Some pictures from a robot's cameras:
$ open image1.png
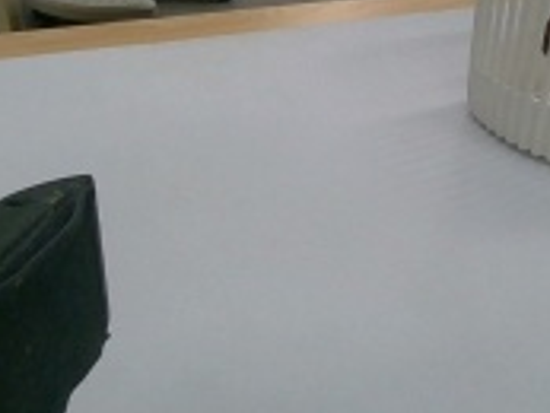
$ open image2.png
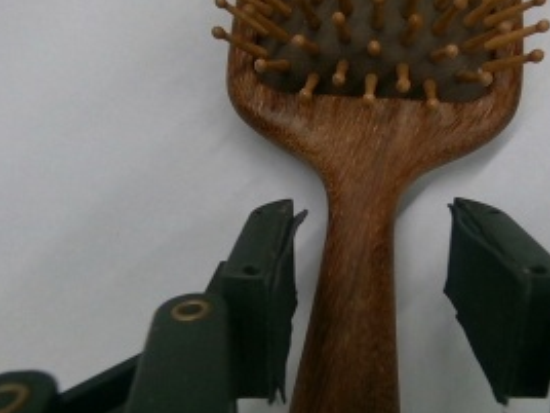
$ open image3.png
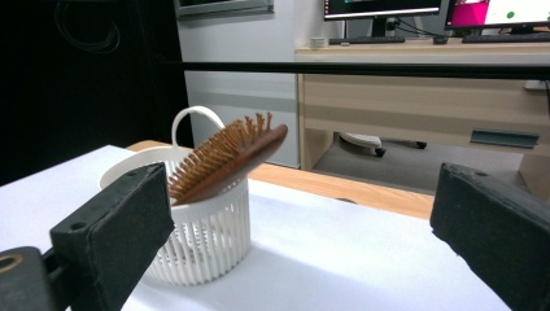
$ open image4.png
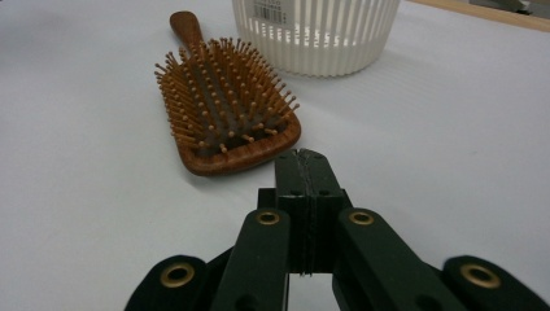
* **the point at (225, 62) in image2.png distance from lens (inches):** 5.7
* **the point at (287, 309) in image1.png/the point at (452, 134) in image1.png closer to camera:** point at (287, 309) in image1.png
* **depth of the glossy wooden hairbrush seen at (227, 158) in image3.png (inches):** 8.4
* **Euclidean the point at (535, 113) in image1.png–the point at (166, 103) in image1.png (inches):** 7.3
